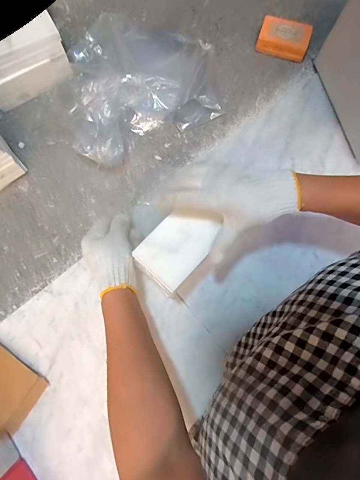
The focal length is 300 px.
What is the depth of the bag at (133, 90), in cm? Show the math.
Edge pixels: (63, 90), (216, 90)
Actual span ≈ 27.4 cm
Span in the image = 216 − 63 = 153 px
Depth = focal length × actual span / span in the image = 300 × 27.4 / 153 = 53.7 cm
